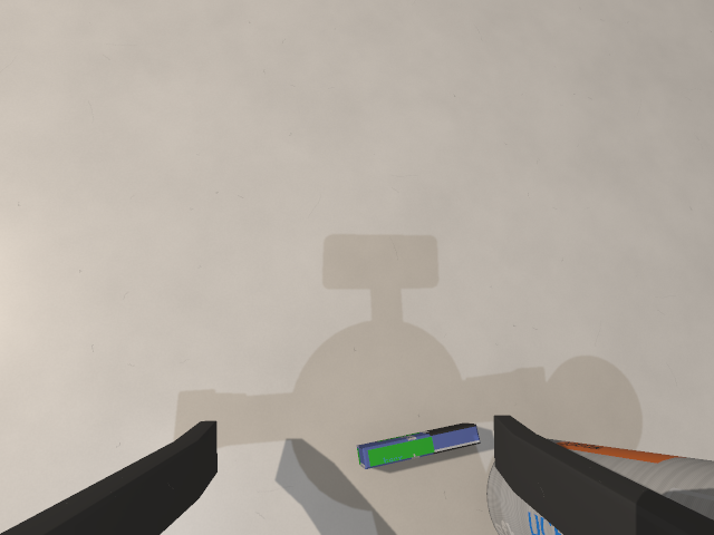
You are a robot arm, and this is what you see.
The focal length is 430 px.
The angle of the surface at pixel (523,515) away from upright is 0 deg.
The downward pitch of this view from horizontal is 69 deg.
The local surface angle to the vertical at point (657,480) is 0 deg.
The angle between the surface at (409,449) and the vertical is 90 deg.
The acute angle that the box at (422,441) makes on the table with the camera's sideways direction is 10 deg.
